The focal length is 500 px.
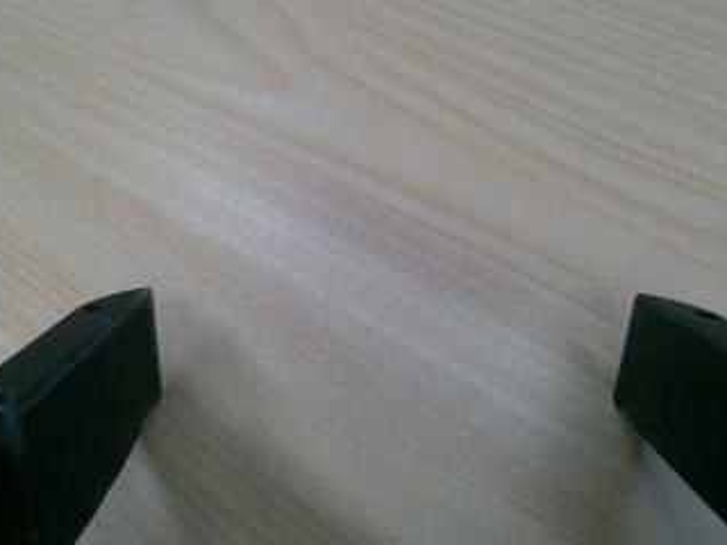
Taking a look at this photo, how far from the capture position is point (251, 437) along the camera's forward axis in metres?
0.094

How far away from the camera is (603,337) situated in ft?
0.350

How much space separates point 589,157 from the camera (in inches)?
5.11

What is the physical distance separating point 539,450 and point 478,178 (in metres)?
0.065

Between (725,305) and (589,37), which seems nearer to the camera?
(725,305)

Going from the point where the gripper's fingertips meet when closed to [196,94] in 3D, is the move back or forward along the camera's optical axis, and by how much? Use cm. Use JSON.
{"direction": "forward", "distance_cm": 2.2}

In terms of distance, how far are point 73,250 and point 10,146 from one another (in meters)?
0.040

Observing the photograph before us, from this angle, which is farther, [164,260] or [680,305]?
[164,260]

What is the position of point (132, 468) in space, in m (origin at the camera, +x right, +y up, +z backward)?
(-0.043, -0.037, -0.090)

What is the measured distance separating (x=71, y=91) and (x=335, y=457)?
122 mm

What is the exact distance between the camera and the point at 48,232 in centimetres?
11.2

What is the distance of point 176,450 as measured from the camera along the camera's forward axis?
92 millimetres

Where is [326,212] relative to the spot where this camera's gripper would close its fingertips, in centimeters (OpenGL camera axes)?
(-1.2, 2.1, -0.6)

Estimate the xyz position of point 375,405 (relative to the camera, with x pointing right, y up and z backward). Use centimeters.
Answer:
(0.2, -2.6, -9.8)

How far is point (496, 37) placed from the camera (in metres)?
0.151

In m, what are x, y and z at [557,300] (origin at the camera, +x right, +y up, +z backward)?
(0.042, -0.006, -0.110)

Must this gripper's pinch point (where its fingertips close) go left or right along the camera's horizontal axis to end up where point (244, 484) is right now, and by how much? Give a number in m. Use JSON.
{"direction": "left", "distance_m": 0.025}

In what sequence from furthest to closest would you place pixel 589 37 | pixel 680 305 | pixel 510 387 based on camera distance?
pixel 589 37, pixel 510 387, pixel 680 305

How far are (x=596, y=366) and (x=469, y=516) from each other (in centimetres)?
4.0

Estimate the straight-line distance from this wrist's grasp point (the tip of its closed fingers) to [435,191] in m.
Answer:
0.032

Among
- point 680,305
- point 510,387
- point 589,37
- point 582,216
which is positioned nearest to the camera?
point 680,305

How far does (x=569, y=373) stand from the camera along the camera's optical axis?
0.103 meters

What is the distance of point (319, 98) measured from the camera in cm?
13.6

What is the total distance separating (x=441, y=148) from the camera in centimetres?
13.0

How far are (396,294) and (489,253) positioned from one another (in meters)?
0.024

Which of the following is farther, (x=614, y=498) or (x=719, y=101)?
(x=719, y=101)

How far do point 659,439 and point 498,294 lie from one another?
42 millimetres
